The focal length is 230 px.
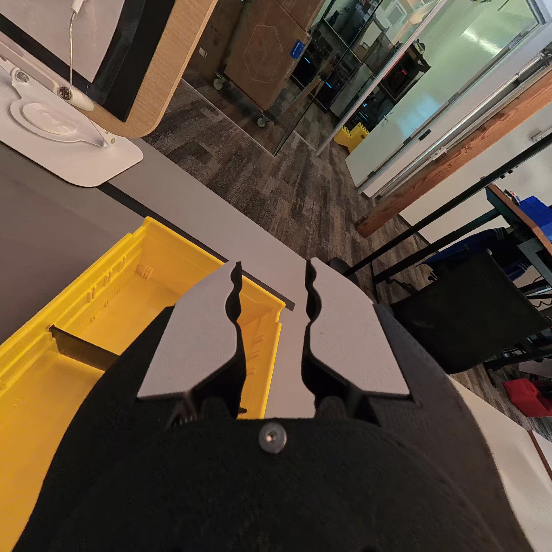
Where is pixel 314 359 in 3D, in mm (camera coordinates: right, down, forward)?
(12, 26, 72)

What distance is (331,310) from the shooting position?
0.092 m

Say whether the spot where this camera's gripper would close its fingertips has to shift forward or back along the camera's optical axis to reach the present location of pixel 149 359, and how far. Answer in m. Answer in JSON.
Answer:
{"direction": "back", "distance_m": 0.074}

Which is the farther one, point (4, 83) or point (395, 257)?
point (395, 257)

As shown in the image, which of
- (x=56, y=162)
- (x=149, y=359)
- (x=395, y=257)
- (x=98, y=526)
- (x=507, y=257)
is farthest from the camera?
(x=395, y=257)

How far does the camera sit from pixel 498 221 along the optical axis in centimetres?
420.9

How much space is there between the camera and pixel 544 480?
88.5cm

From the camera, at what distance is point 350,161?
434.1cm

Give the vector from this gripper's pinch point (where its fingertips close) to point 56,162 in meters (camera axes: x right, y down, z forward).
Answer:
(-0.322, -0.160, 0.196)

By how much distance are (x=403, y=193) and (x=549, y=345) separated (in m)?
3.083

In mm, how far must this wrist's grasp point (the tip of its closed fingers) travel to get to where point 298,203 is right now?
2357

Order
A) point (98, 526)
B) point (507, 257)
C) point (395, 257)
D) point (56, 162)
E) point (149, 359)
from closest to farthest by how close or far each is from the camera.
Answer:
point (98, 526)
point (149, 359)
point (56, 162)
point (507, 257)
point (395, 257)

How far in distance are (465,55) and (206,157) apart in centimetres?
381.1

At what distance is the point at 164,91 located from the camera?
0.262 meters

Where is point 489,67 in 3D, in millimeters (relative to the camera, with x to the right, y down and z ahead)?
(2550, -2495, 2770)

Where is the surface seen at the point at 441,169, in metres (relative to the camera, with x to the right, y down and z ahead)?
(1.627, -1.049, 2.281)

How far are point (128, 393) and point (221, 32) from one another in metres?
3.402

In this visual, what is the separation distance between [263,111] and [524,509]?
332.0 cm

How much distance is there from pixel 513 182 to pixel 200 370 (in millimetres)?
5813

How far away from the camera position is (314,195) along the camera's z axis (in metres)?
2.722

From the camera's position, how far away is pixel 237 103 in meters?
2.800

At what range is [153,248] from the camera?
300 millimetres

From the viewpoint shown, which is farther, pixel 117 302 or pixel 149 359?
pixel 117 302

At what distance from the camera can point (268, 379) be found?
0.845 feet

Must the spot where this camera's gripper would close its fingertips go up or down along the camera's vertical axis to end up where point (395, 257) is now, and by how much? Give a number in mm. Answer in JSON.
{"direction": "up", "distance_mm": 261}

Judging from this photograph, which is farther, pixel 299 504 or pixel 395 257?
pixel 395 257

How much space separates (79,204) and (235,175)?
176.9 cm
